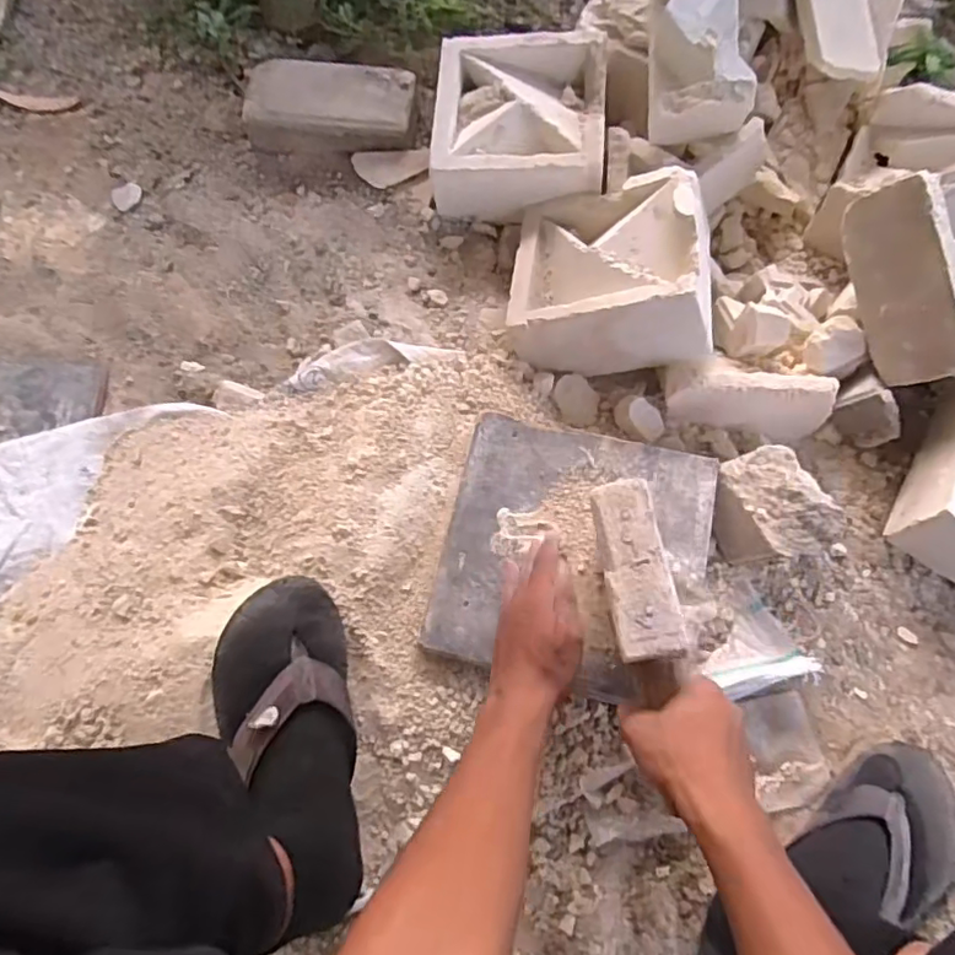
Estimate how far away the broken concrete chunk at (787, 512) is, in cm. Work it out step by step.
Endpoints: (713, 519), (845, 520)
Actual span ≈ 13.0 cm
Span in pixels = √((845 − 713)² + (520 − 519)²) = 132 px
Focal length ≈ 680 px
Distance = focal length × actual span ÷ span in pixels = 680 × 13.0 ÷ 132 = 67.0 cm
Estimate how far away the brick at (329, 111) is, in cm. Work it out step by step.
Endpoints: (243, 105), (416, 109)
Actual span ≈ 22.8 cm
Span in pixels = √((416 − 243)² + (109 − 105)²) = 173 px
Distance = focal length × actual span ÷ span in pixels = 680 × 22.8 ÷ 173 = 89.6 cm
